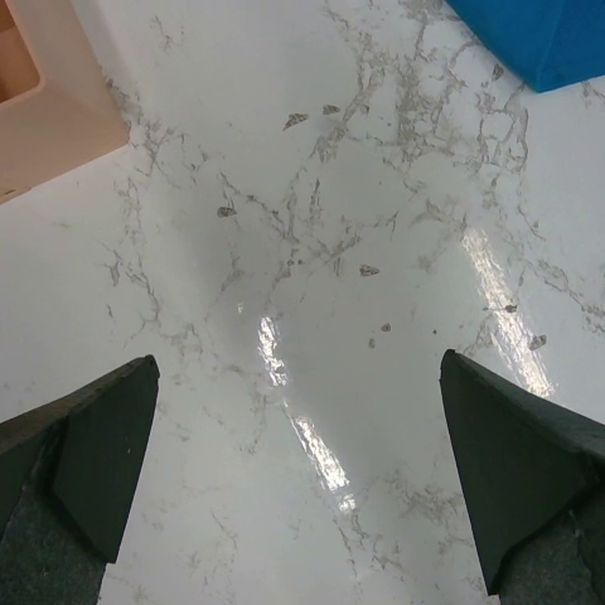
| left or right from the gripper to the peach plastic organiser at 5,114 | left |
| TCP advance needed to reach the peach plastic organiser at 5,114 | 3.9 in |
